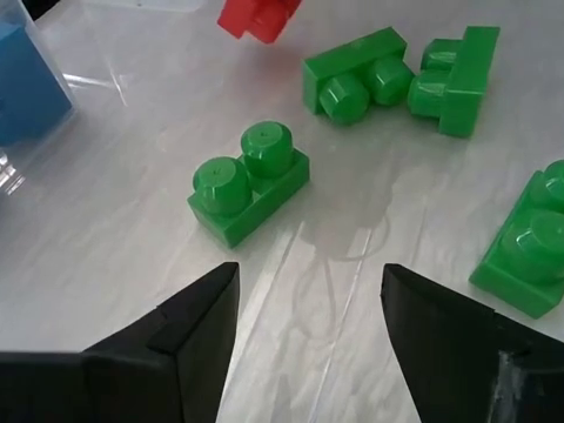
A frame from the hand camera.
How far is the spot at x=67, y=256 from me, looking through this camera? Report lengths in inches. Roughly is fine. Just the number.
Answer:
8
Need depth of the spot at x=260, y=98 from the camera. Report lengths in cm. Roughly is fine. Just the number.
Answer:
27
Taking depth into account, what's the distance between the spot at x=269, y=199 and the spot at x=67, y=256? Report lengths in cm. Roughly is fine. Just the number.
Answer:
12
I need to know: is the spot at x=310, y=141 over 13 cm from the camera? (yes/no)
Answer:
Yes
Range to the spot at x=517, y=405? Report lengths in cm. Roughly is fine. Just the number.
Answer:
6
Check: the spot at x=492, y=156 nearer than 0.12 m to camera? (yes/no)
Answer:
No
